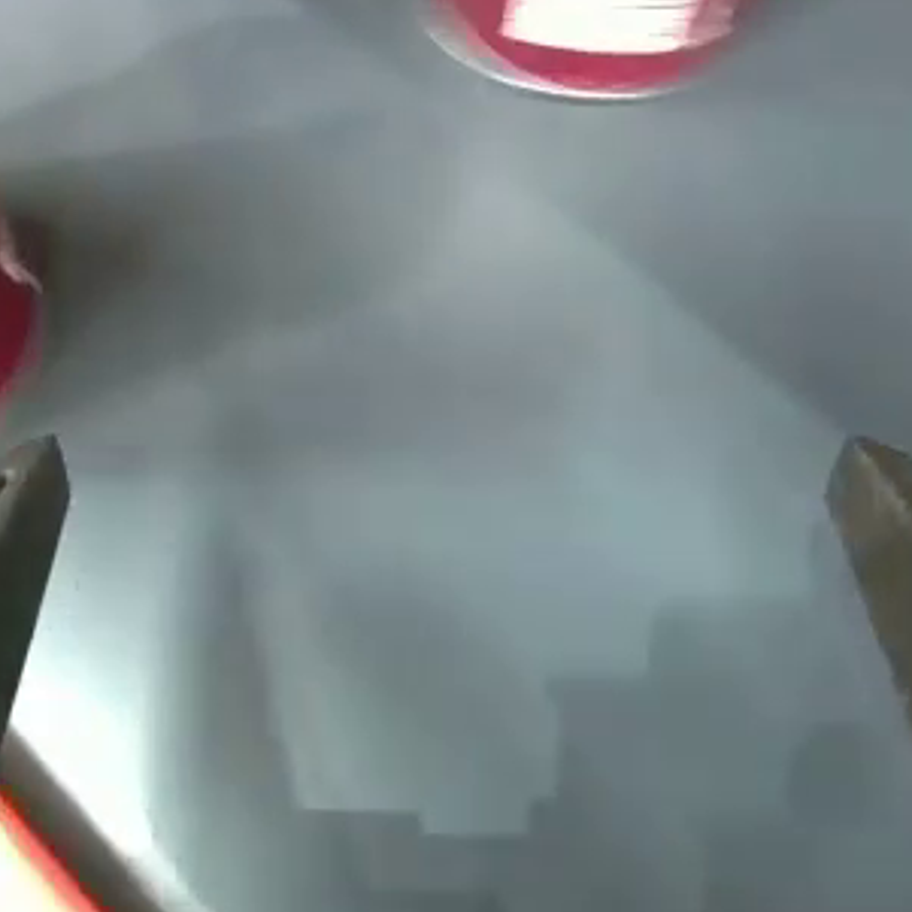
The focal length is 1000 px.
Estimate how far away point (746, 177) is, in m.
0.199
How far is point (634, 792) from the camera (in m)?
0.152
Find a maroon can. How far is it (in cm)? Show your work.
Pixel: (568, 25)
Edge pixels: (440, 30), (731, 30)
Size in the image = 731 - 440 = 291 px
Physical size: about 5.9 cm
Distance from the camera = focal length * physical size / size in the image = 1000 * 5.9 / 291 = 20.3 cm
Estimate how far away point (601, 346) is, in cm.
18.3
